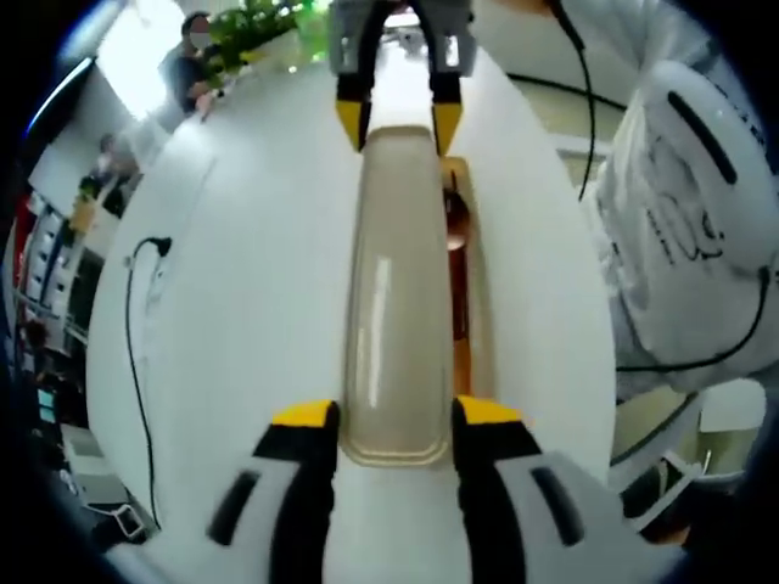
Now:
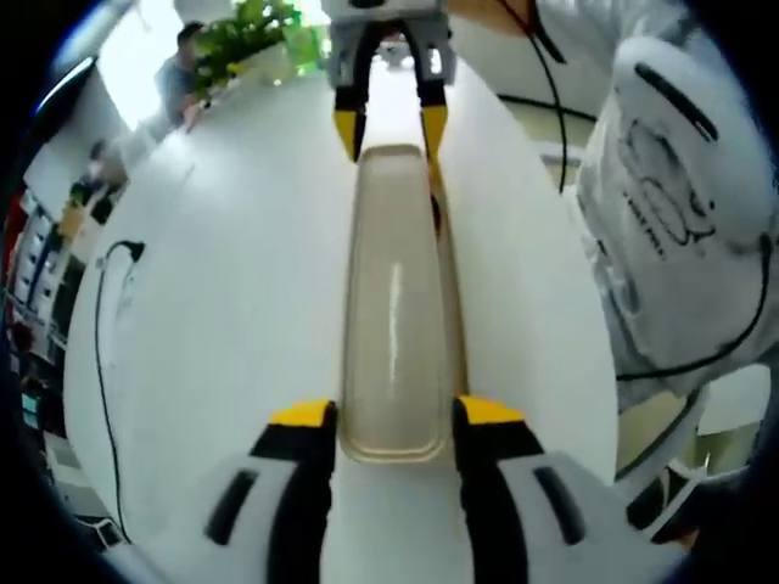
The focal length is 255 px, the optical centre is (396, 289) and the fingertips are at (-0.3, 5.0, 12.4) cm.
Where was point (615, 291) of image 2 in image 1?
[625, 291]
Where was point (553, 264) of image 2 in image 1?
[566, 266]
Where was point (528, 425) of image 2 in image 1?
[526, 425]
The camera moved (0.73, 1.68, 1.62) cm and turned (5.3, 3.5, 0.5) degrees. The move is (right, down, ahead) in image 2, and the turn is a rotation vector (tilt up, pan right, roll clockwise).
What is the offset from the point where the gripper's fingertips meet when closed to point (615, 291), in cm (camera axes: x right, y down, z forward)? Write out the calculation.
Match in image 1: (625, 291)
Lens distortion: significant, but it mostly cancels in the depth
With the camera's turn undone = (625, 291) rotated by (-5.3, -3.5, -0.5) degrees = (599, 312)
Shift in y = 312 - 291 = 21 px
Pixels from centre = 312 - 289 = 23 px
Depth = (focal length * move down - pixels from centre * move ahead) / shift = (255 * 1.68 - 23 * 1.62) / 21 = (428.4 - 37.26) / 21 = 391.14 / 21 = 18.6 cm
Right of the camera: about 21.9 cm
Down from the camera: about 0.2 cm
Offset = (right, down, depth) - fingertips = (21.9, 0.2, 18.6) - (-0.3, 5.0, 12.4) = (22.2, -4.8, 6.2) cm
Would closing now pinch that exact spot? no
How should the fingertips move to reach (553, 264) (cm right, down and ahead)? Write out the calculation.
Match in image 1: (566, 266)
Lens distortion: significant, but it mostly cancels in the depth
With the camera's turn undone = (566, 266) rotated by (-5.3, -3.5, -0.5) degrees = (544, 289)
Shift in y = 289 - 264 = 25 px
Pixels from centre = 289 - 289 = 0 px
Depth = (focal length * move down - pixels from centre * move ahead) / shift = (255 * 1.68 - 0 * 1.62) / 25 = (428.4 - 0) / 25 = 428.4 / 25 = 17.1 cm
Right of the camera: about 12.1 cm
Down from the camera: about -1.9 cm
Offset = (right, down, depth) - fingertips = (12.1, -1.9, 17.1) - (-0.3, 5.0, 12.4) = (12.4, -6.9, 4.7) cm
Would closing now pinch that exact spot? no
